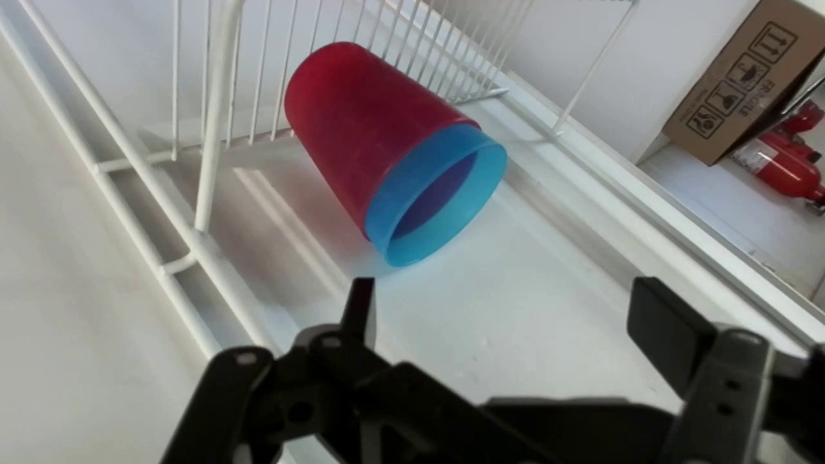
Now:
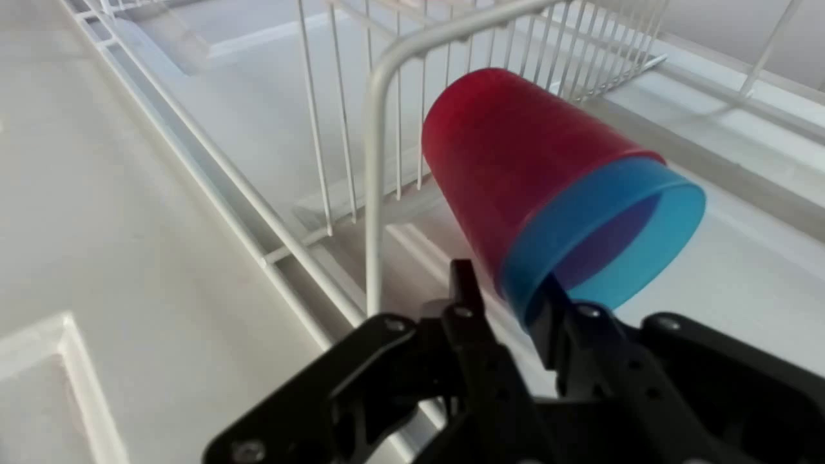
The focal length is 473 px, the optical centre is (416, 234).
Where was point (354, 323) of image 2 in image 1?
[184, 236]
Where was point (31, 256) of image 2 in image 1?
out of view
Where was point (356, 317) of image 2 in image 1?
[186, 230]
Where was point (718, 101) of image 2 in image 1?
[537, 133]
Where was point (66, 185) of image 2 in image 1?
out of view
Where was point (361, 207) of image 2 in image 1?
[212, 145]
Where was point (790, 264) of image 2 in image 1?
[554, 258]
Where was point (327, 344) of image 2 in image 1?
[149, 250]
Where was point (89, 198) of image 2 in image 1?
out of view
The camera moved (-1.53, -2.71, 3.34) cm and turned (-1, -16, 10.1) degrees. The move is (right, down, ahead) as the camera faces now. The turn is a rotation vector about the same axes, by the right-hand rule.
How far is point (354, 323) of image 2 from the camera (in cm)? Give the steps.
Same point in image 1: (184, 236)
Lens distortion: small
Without the rotation = (184, 236) rotated by (1, 16, -10.1) degrees = (334, 254)
Parallax in y = 254 - 323 = -69 px
Pixels from centre = 254 - 234 = 20 px
Depth = (focal length * move down - pixels from centre * move ahead) / parallax = (473 * (-2.71) - 20 * 3.34) / (-69) = (-1281.83 - 66.8) / (-69) = -1348.63 / (-69) = 19.5 cm
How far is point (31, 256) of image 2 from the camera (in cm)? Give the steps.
Same point in image 1: out of view, so can't triangulate
Estimated depth ~ 23.3 cm
